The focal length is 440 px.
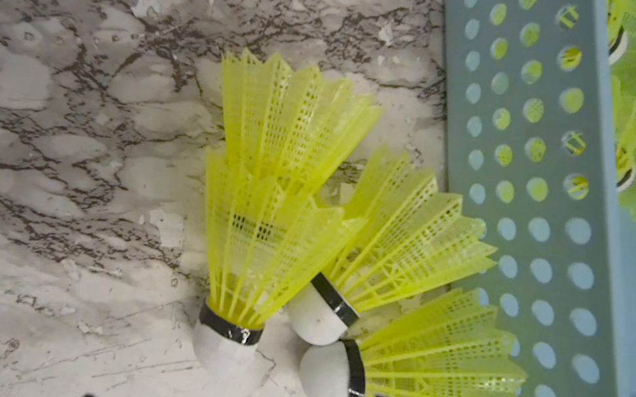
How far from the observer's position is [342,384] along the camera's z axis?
188mm

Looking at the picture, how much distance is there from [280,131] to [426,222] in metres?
0.065

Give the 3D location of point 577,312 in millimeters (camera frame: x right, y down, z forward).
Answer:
(91, 38, 184)

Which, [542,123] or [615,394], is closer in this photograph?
[615,394]

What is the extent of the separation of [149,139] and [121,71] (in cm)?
2.9

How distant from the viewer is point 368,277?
18.5cm

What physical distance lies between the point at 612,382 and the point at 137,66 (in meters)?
0.202

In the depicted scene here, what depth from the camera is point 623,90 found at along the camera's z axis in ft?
0.961

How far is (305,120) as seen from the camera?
0.514 feet

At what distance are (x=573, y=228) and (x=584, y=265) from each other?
13 mm

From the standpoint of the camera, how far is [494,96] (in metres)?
0.219

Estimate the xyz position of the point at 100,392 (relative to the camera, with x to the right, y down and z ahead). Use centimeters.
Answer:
(-8.7, 7.2, 16.5)

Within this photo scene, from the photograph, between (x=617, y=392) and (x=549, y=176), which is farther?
(x=549, y=176)

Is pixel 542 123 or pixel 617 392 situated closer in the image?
pixel 617 392

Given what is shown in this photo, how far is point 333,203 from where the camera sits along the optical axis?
0.707 feet

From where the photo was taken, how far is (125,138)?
0.559 feet

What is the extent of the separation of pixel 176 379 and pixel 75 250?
6.5cm

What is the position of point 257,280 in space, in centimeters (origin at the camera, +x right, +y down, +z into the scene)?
(-2.3, 2.8, 16.2)

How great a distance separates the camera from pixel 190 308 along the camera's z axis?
0.596ft

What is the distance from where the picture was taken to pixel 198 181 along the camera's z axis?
0.605ft

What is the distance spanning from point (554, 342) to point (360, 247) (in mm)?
79
